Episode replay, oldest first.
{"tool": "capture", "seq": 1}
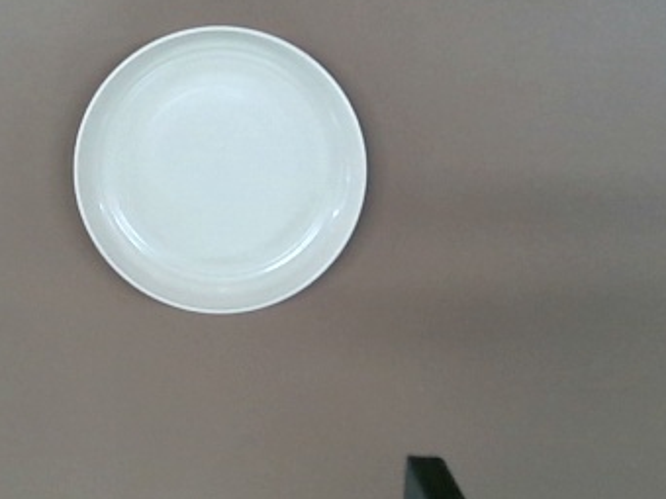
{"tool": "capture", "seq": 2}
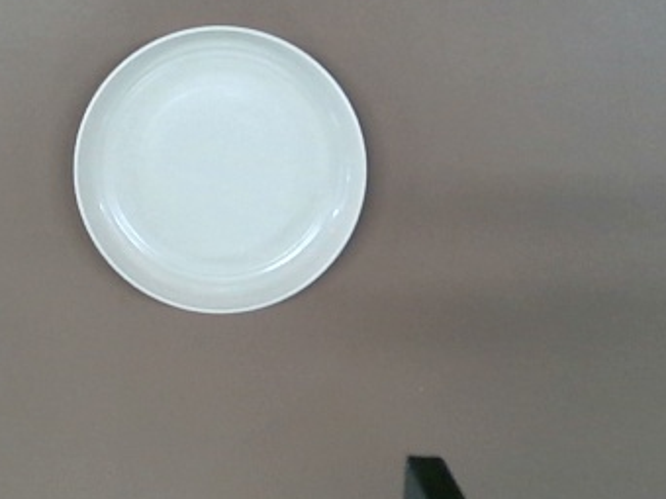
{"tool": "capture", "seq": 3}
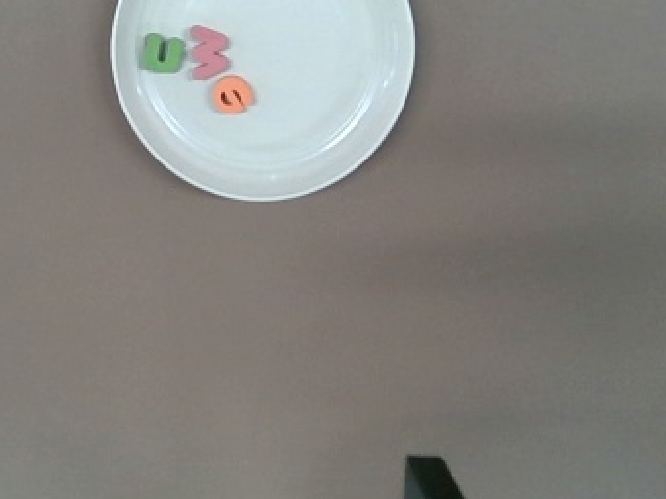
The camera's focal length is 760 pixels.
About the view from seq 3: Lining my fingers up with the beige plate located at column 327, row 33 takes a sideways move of seven centimetres right.
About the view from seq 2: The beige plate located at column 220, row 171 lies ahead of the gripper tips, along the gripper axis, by thirty-eight centimetres.
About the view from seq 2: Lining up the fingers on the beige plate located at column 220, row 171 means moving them zero centimetres right and three centimetres up.
